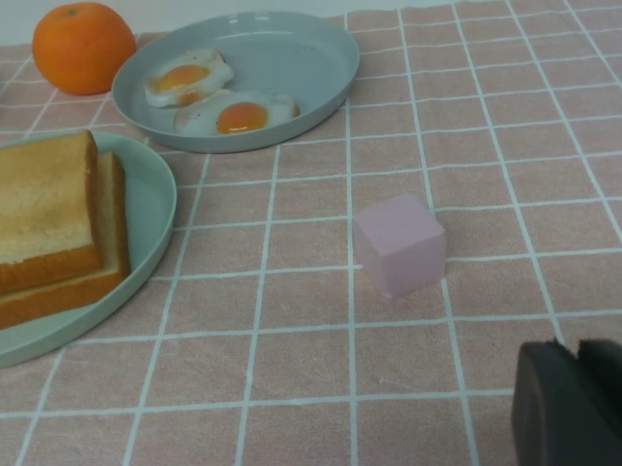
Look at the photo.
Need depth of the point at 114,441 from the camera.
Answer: About 10.1 in
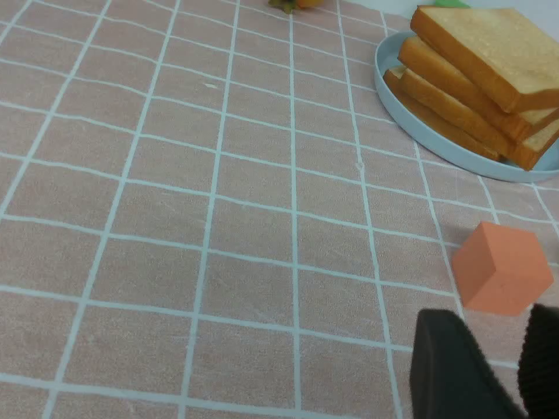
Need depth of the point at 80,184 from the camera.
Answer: About 11.3 in
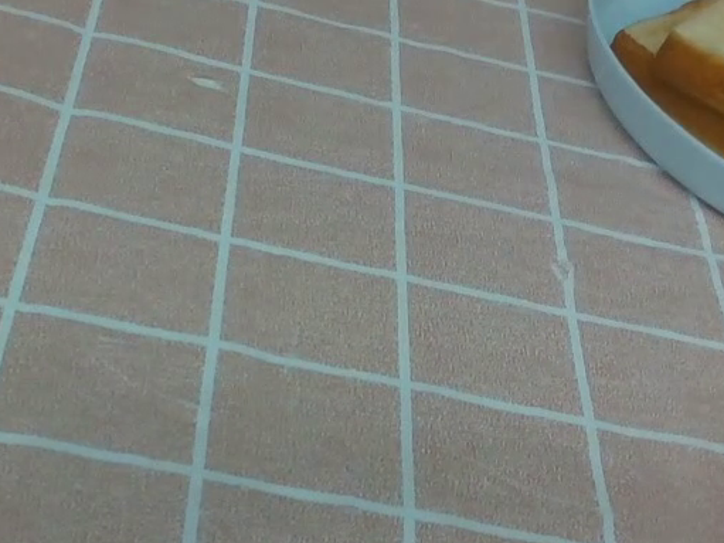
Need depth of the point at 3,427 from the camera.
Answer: About 11.0 in
